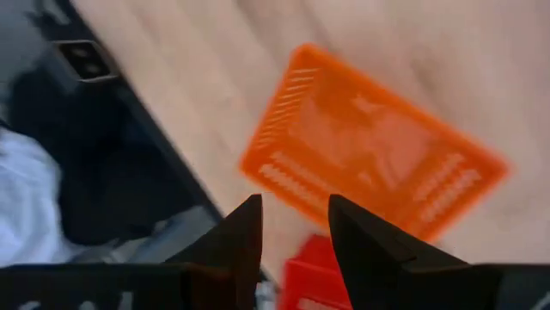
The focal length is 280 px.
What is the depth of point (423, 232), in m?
0.204
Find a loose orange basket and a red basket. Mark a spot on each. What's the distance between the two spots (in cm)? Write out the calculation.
Loose orange basket: pixel (369, 147), depth ≈ 24.1 cm
Red basket: pixel (310, 280), depth ≈ 25.7 cm
Difference across the image ≈ 13.1 cm
Depth difference = 25.7 - 24.1 = 1.6 cm
Distance = √(difference across the image² + depth difference²) = √(13.1² + 1.6²) = 13.2 cm
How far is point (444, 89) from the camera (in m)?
0.208
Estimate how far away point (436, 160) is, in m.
0.227
